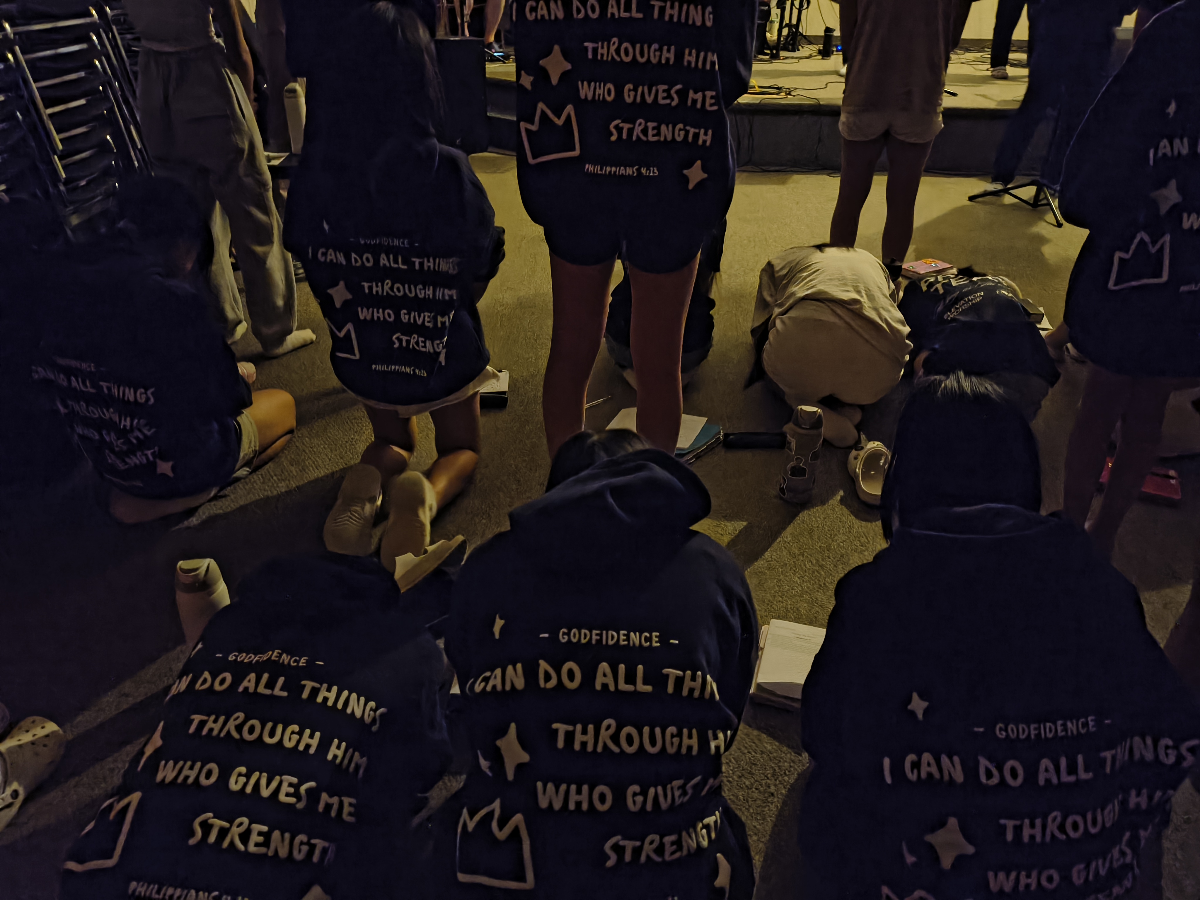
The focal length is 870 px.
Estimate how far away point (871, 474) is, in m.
2.305
